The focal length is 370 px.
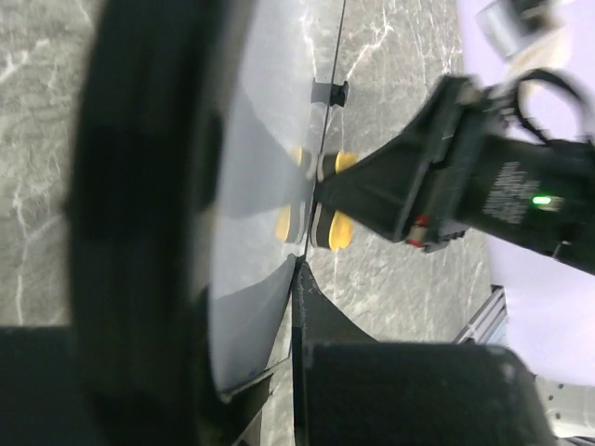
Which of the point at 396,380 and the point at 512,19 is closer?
the point at 396,380

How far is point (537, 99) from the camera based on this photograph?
2.115ft

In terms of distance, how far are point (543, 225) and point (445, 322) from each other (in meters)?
0.466

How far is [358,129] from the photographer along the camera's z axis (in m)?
0.442

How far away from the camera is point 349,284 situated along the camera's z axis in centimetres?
43.0

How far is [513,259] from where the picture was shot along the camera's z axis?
2.488 ft

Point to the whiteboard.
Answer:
(261, 139)

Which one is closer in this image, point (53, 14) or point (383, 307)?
point (53, 14)

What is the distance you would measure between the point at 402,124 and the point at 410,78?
0.077 meters

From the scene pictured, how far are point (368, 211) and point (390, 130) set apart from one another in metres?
0.287

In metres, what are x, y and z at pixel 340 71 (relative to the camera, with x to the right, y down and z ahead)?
(0.052, -0.179, 0.420)

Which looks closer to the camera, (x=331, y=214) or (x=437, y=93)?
(x=437, y=93)

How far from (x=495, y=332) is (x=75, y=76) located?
2.761ft

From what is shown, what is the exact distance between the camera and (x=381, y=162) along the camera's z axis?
0.773 feet

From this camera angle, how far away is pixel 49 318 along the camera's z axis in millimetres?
227

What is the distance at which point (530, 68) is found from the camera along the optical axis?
208mm

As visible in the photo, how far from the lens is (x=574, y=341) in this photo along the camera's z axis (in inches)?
28.62

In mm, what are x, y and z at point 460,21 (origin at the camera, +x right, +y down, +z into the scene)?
(299, -371, 654)
